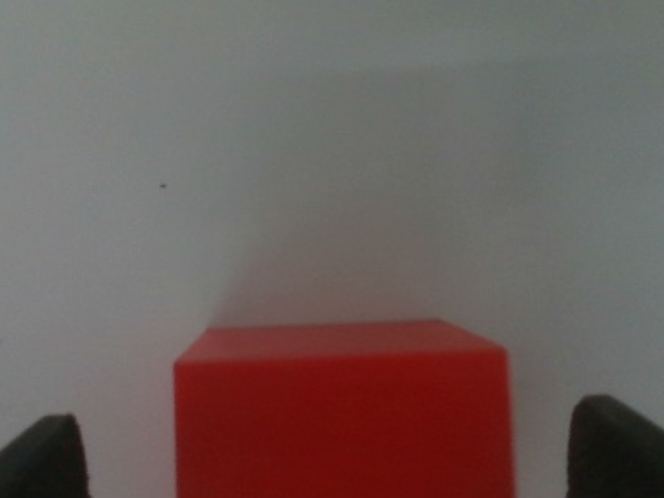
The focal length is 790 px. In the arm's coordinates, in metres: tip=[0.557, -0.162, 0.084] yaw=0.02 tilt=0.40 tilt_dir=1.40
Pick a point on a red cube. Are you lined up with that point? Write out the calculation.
Red cube: at (345, 446)
Going straight down, the gripper lands at: (318, 431)
Offset right in the image ≈ 0.005 m
Offset up in the image ≈ -0.003 m
Image right, in the arm's axes = (cos(yaw), sin(yaw)) = (cos(0.02), sin(0.02)) = (1.000, 0.020)
Image up, in the arm's axes = (-sin(yaw), cos(yaw)) = (-0.020, 1.000)
Move = offset right · image right + offset up · image up = 0.005 · (1.000, 0.020) + (-0.003) · (-0.020, 1.000) = (0.005, -0.003) m
Target = tip + move = (0.557, -0.162) + (0.005, -0.003) = (0.562, -0.165) m
Length of the move = √(0.005² + (-0.003)²) = 0.006 m
Lined up (within 0.02 m)? 0.006 < 0.02, so yes
